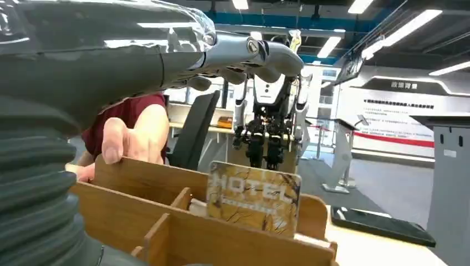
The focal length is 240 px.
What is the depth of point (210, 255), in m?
0.12
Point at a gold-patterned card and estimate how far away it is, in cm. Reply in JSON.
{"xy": [253, 194], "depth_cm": 12.2}
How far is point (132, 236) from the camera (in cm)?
13.5
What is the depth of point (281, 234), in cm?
11.9
